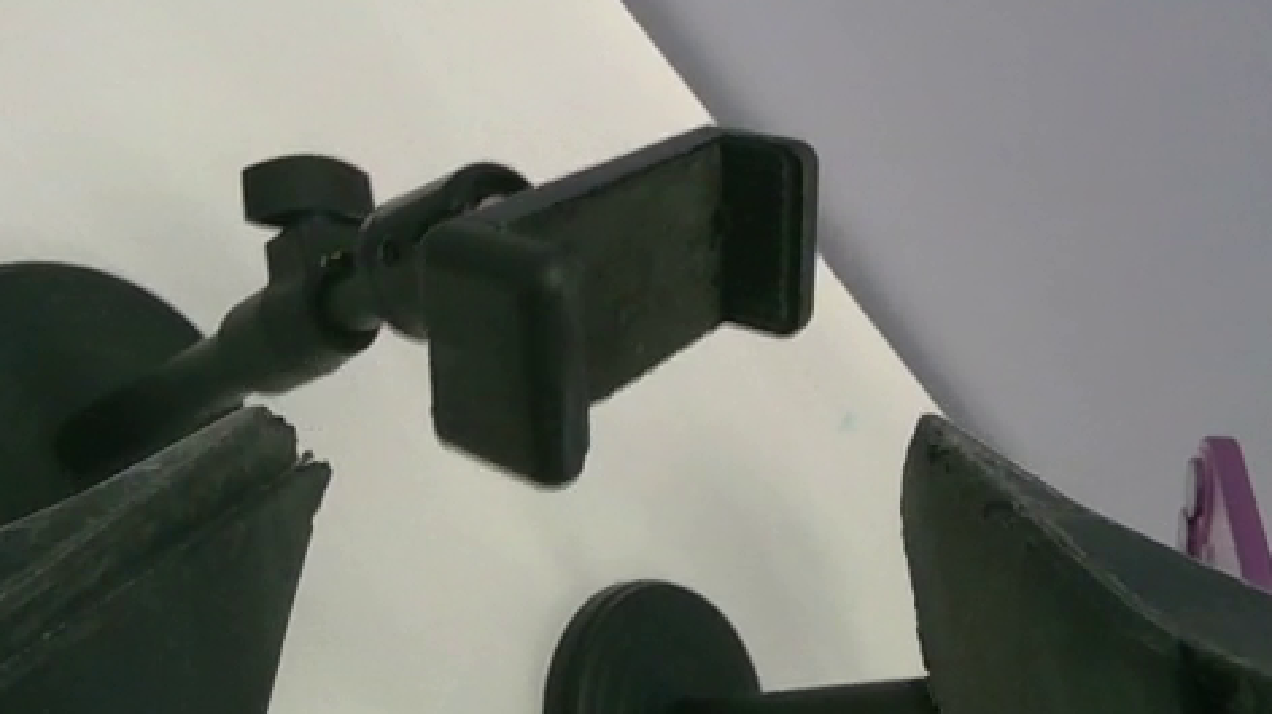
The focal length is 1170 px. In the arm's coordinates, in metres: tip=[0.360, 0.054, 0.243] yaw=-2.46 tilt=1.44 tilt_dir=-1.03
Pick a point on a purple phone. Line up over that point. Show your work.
Purple phone: pixel (1219, 518)
Where the gripper would land: (508, 464)
Error right in the picture ~ 0.202 m
Error up in the picture ~ 0.033 m (measured parallel to the ground, though from here the point appears below the landing spot)
Picture right, in the arm's axes = (cos(yaw), sin(yaw)) = (cos(-2.46), sin(-2.46)) = (-0.777, -0.630)
Picture up, in the arm's axes = (-sin(yaw), cos(yaw)) = (0.630, -0.777)
Move = error right * picture right + error up * picture up = 0.202 * (-0.777, -0.630) + 0.033 * (0.630, -0.777) = (-0.136, -0.153) m
Goal = tip + move = (0.360, 0.054) + (-0.136, -0.153) = (0.224, -0.099) m
Length of the move = sqrt((-0.136)**2 + (-0.153)**2) = 0.205 m
Lined up before the move (within 0.02 m)? 0.205 >= 0.02, so no
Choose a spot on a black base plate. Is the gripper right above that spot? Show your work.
Black base plate: pixel (28, 335)
Where the gripper would land: (508, 464)
Error right in the picture ~ -0.014 m
Error up in the picture ~ 0.083 m
Picture right, in the arm's axes = (cos(yaw), sin(yaw)) = (cos(-2.46), sin(-2.46)) = (-0.777, -0.630)
Picture up, in the arm's axes = (-sin(yaw), cos(yaw)) = (0.630, -0.777)
Move = error right * picture right + error up * picture up = -0.014 * (-0.777, -0.630) + 0.083 * (0.630, -0.777) = (0.063, -0.056) m
Goal = tip + move = (0.360, 0.054) + (0.063, -0.056) = (0.423, -0.002) m
Length of the move = sqrt(0.063**2 + (-0.056)**2) = 0.084 m
Lined up (within 0.02 m)? 0.084 >= 0.02, so no
